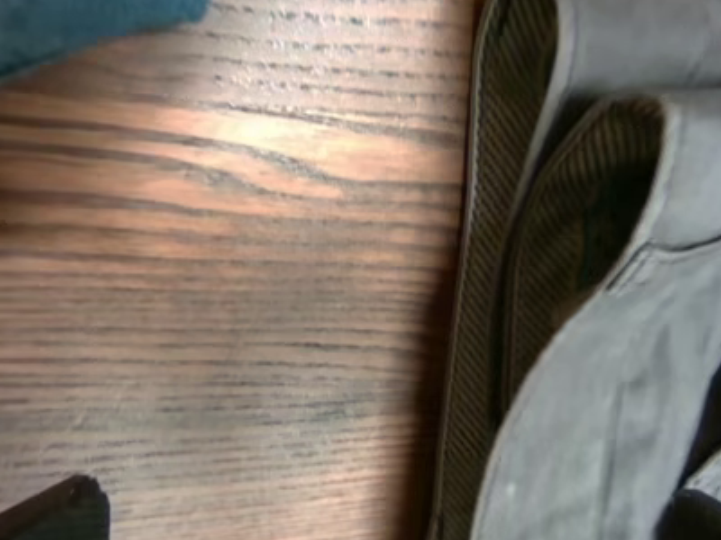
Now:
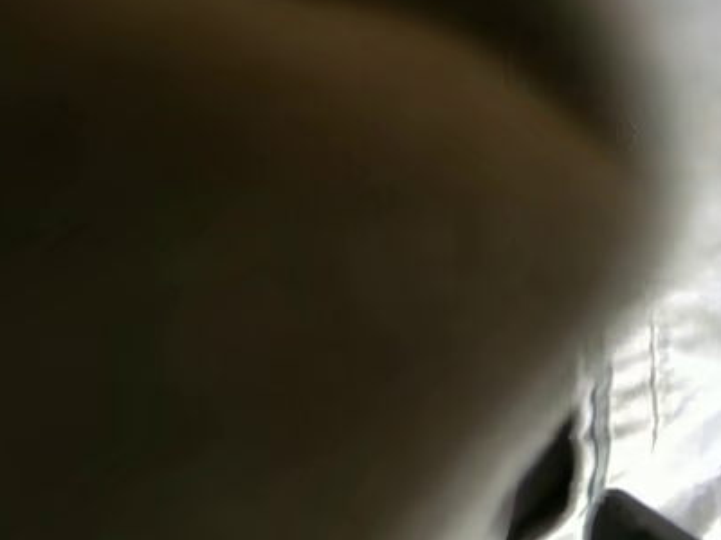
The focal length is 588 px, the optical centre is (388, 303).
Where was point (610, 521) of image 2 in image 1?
on the gripper
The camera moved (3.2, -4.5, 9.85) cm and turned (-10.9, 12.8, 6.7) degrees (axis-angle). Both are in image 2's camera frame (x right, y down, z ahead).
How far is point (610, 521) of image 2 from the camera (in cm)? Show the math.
Same point in image 1: it moves with the camera, so can't triangulate
Depth by eye: about 8.8 cm
